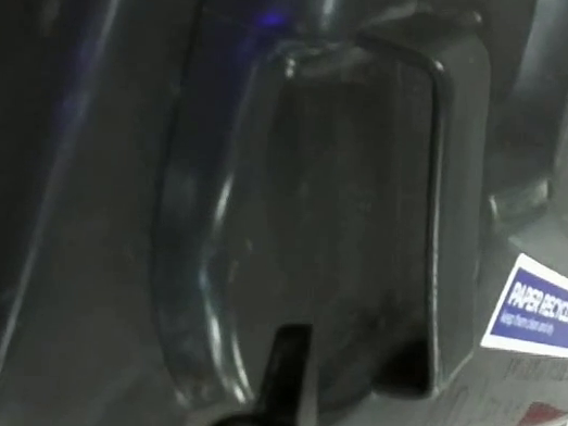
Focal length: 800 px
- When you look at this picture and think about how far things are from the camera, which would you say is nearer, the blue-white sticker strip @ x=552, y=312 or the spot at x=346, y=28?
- the spot at x=346, y=28
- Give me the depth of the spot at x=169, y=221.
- about 18.8cm
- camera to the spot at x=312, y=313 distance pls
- about 21.0cm
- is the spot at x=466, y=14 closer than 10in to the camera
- yes
